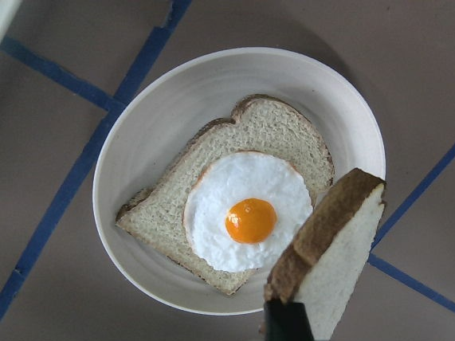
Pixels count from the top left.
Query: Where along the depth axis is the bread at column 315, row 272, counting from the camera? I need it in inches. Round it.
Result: Roughly 6 inches.
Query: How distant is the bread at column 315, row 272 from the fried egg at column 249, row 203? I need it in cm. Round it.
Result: Roughly 10 centimetres in a straight line.
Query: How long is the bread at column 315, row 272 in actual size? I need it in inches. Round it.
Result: It's about 3 inches long.
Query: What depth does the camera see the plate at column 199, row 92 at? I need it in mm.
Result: About 222 millimetres.
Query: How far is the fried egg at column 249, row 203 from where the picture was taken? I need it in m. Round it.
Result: 0.25 metres, roughly.
